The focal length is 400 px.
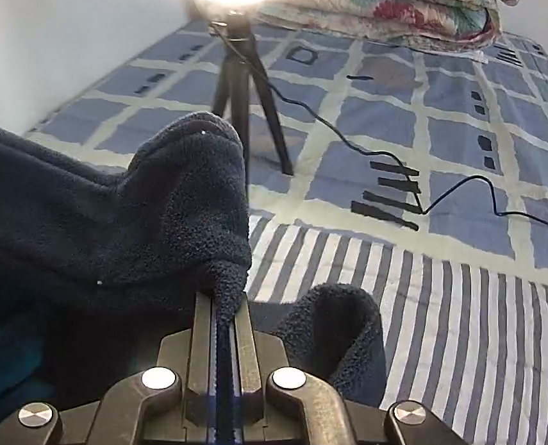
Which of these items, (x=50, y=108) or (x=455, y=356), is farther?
(x=50, y=108)

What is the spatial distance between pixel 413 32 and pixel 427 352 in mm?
723

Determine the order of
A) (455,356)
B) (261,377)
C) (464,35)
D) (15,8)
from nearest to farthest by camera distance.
(261,377)
(455,356)
(15,8)
(464,35)

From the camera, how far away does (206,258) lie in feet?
0.394

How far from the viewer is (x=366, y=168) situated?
0.480 meters

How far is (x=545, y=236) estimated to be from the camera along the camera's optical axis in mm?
401

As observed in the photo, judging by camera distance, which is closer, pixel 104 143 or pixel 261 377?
pixel 261 377

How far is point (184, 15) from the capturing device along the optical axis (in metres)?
0.822

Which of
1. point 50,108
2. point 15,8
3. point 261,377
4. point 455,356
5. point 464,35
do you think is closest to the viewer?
point 261,377

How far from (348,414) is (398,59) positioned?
0.797 metres

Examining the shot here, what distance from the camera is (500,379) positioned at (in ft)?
0.904

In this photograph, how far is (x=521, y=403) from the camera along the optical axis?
258mm

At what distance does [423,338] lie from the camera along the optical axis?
307 millimetres

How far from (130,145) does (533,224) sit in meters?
0.536

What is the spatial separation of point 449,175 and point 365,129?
13.7 cm

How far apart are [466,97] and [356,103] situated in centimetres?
23.6

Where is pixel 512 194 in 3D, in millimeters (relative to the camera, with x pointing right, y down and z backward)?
(320, -30, -455)

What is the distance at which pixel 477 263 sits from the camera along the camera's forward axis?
375 millimetres

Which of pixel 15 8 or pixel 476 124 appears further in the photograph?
pixel 476 124

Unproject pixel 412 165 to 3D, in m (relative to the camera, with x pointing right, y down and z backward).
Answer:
(0.182, -0.070, -0.488)

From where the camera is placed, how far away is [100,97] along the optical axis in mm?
596

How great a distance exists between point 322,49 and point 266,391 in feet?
2.520

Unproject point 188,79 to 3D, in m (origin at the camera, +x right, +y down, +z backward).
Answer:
(-0.142, -0.244, -0.633)
